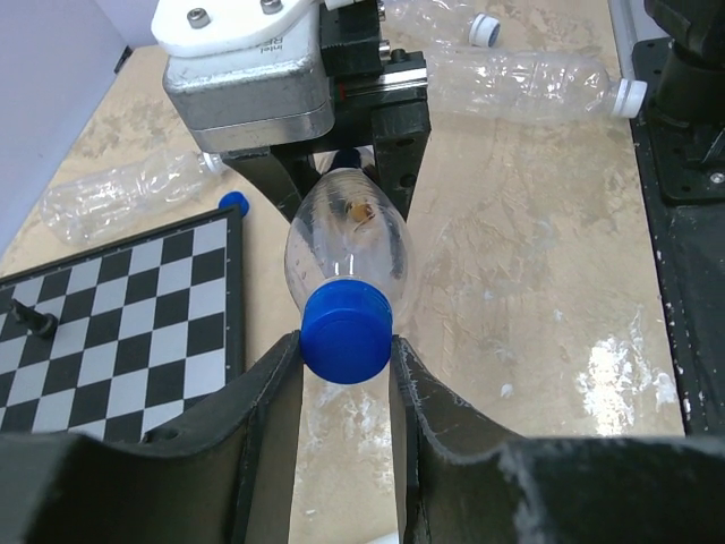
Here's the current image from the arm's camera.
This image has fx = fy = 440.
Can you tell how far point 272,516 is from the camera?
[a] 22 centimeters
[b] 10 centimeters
[b] 10 centimeters

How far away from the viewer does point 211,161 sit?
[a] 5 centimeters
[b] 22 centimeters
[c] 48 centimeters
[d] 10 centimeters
[c] 48 centimeters

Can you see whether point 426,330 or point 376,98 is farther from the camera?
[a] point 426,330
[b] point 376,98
[a] point 426,330

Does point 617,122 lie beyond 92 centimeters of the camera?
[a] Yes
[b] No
[b] No

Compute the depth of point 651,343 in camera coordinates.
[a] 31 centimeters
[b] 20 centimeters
[a] 31 centimeters

